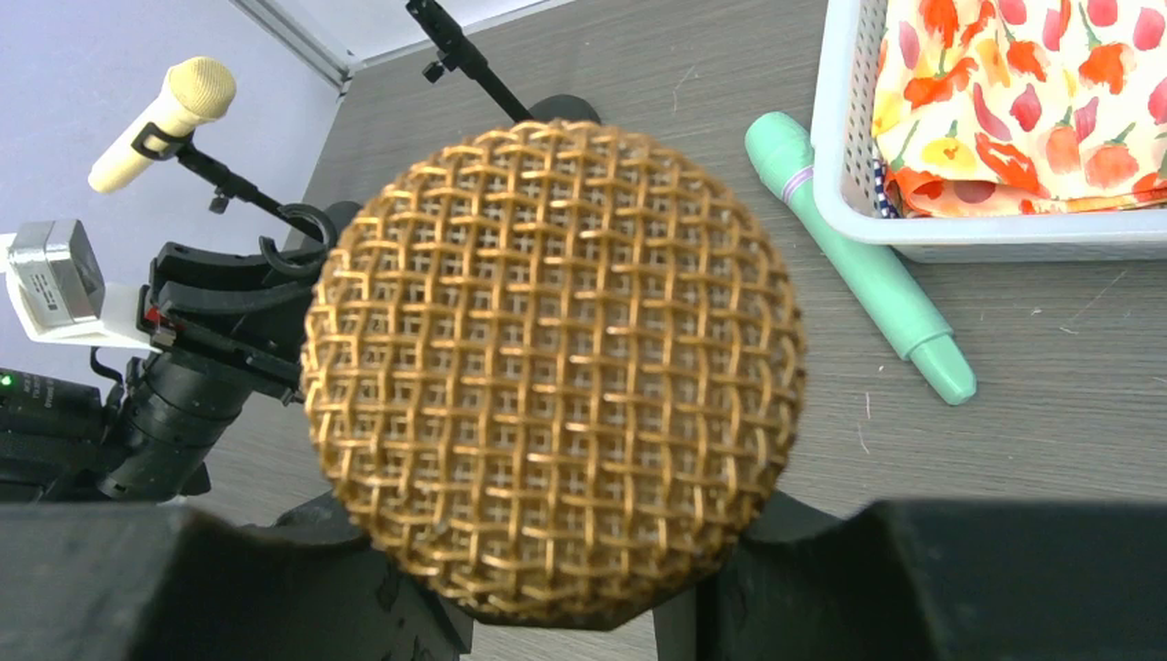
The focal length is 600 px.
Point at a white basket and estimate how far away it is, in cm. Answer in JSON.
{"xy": [1108, 234], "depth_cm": 24.3}
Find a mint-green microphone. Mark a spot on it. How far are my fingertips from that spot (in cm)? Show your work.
Where the fingertips would meet: pixel (563, 410), depth ≈ 14.9 cm
Mint-green microphone: pixel (917, 331), depth ≈ 33.6 cm
Ahead = object depth - fingertip depth = 33.6 - 14.9 = 18.7 cm
Right of the fingertips ≈ 19.7 cm
Down from the fingertips ≈ -2.2 cm
Straight-line distance = √(ahead² + right² + down²) = √(18.7² + 19.7² + (-2.2)²) = 27.3 cm
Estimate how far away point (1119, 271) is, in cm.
32.2
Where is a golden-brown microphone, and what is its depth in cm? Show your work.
Location: (556, 347)
Edge pixels: (353, 221), (753, 518)
Size in the image = √((753 - 353)² + (518 - 221)²) = 498 px
True size ≈ 5.4 cm
Depth = focal length × true size / size in the image = 600 × 5.4 / 498 = 6.5 cm
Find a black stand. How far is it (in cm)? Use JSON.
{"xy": [460, 55], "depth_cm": 47.5}
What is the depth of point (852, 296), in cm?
39.0
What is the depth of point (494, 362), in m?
0.060
